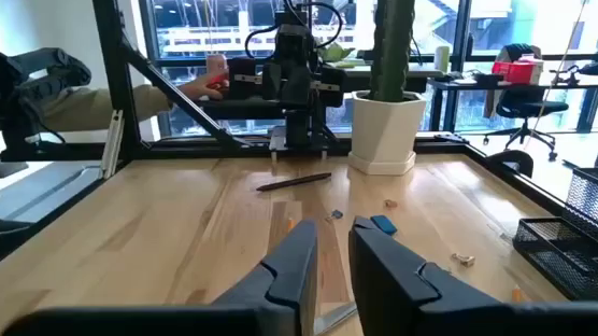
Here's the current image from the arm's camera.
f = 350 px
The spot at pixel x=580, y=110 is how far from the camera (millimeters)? About 3627 mm from the camera.
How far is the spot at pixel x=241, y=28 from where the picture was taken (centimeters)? Estimated at 342.3 cm.
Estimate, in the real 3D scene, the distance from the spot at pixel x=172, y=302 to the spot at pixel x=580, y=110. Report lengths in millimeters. I'd say 4564 mm.
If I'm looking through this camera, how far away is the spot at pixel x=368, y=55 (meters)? Maybe 1.441 m.
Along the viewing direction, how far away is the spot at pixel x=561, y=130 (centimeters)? Maybe 368.1 cm.
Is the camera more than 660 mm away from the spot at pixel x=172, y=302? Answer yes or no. No
